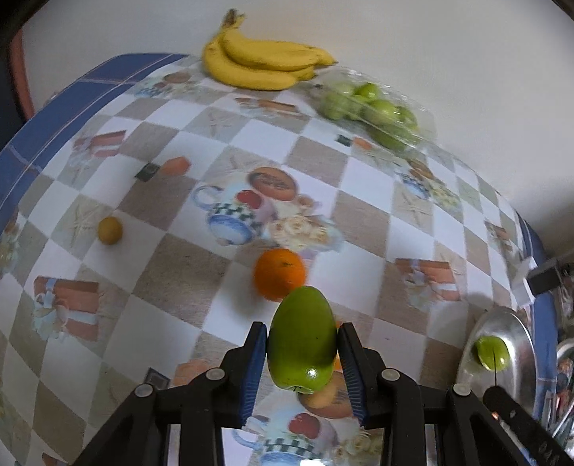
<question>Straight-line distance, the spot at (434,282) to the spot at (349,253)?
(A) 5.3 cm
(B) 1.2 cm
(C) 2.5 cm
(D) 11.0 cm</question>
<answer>(D)</answer>
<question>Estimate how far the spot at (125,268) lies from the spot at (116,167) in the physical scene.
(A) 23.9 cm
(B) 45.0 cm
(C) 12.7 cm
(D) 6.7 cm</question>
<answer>(C)</answer>
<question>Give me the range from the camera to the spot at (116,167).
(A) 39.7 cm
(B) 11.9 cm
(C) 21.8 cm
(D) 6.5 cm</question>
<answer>(C)</answer>
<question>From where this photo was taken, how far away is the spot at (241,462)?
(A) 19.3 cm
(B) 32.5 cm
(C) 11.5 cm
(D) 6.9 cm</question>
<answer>(C)</answer>
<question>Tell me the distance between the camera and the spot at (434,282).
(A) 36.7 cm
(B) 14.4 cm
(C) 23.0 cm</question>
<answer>(C)</answer>
